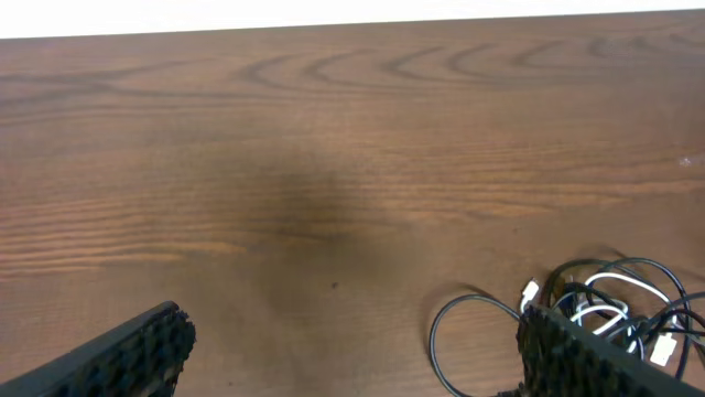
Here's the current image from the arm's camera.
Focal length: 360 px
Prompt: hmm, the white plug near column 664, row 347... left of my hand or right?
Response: Right for the white plug near column 664, row 347.

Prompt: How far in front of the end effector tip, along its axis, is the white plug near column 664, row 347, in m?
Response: 0.169 m or so.

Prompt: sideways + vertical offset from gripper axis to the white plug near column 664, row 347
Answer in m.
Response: It's 0.292 m to the right and 0.201 m down in the gripper's frame.

